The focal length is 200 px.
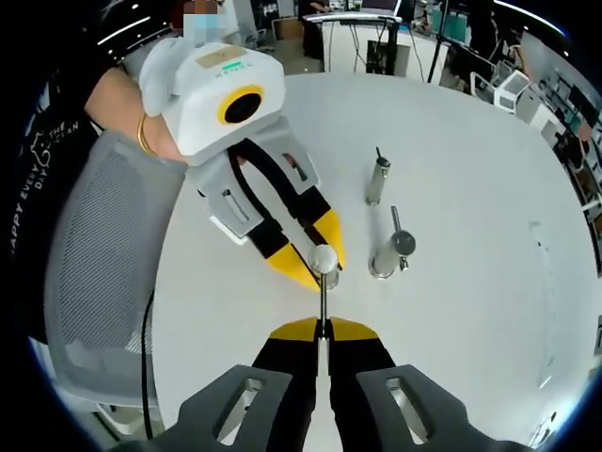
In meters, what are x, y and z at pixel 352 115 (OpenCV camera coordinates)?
(0.066, -0.193, 0.293)

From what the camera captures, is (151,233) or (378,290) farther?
(151,233)

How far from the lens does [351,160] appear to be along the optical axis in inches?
9.70

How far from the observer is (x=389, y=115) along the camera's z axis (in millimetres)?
291

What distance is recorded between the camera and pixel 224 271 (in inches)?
7.68

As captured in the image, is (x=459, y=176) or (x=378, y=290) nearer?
(x=378, y=290)

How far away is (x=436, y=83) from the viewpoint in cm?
127.0

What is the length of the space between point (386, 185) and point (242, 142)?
169mm

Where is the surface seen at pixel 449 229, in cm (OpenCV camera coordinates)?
(15.9, -0.1, 19.5)

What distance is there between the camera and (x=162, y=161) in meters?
0.252

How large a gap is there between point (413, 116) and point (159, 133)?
38.1 cm

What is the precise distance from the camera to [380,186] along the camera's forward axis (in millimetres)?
184

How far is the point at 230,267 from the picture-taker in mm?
196

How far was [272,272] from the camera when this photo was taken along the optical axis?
0.192 meters

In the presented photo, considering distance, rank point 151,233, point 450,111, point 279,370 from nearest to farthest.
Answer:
point 279,370 → point 151,233 → point 450,111

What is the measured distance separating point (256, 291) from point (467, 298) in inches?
8.90

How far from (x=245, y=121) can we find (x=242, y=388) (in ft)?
0.428
